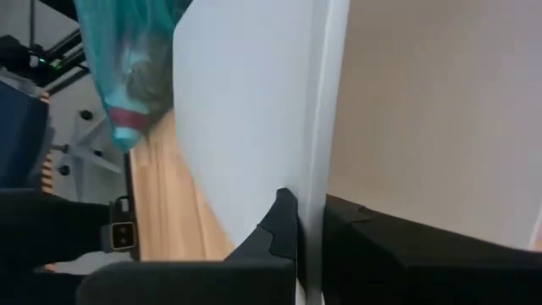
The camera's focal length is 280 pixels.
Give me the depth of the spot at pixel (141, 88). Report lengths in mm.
458 millimetres, roughly.
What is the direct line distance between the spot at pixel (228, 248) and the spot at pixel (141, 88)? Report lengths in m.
~0.298 metres
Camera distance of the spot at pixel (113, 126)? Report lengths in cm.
I'd estimate 47.0 centimetres.
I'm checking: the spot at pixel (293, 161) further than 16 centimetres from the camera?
No.
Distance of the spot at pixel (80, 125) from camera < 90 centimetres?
No.
